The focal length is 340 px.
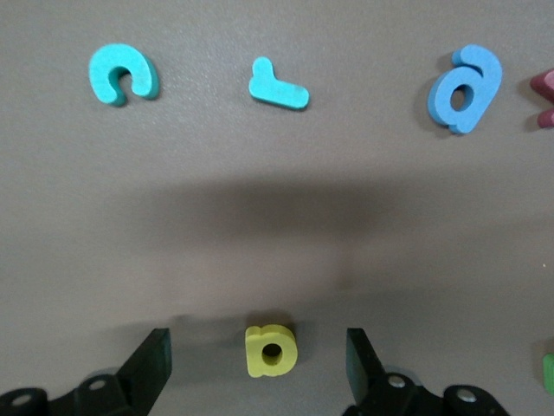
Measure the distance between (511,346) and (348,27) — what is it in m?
0.179

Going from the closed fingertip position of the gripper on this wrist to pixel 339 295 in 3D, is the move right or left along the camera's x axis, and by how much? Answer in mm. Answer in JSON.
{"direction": "right", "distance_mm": 40}

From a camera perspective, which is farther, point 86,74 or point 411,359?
point 411,359

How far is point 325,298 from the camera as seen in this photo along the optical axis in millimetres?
165

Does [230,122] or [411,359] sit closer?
[230,122]

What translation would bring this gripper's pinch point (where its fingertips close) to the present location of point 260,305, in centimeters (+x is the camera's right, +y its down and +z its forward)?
(0.1, -1.6, 0.0)

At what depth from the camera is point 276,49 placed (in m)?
0.142

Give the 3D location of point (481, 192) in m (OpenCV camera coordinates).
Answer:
(0.096, -0.009, 0.158)

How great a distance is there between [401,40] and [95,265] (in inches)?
6.73

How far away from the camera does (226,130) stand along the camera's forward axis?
5.80 inches

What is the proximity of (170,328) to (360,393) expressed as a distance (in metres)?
0.094

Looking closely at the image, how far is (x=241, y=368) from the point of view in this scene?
171mm

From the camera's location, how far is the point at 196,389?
17.2cm

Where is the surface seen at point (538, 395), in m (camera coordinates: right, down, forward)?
(0.142, 0.101, 0.183)

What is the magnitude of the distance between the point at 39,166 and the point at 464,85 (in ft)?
0.617

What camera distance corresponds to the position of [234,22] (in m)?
0.139

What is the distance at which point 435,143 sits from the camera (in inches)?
6.00

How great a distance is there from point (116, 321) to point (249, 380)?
7.3cm

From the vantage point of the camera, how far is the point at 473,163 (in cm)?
15.5

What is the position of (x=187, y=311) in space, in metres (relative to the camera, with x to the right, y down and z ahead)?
(-0.045, 0.049, 0.163)

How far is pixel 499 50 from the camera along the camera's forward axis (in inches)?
5.73

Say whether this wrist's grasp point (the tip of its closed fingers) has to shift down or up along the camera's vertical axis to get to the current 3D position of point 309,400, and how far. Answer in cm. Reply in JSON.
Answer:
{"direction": "down", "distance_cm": 3.8}

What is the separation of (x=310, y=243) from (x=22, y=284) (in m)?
0.137

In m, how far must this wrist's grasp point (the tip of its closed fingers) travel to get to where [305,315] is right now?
0.026
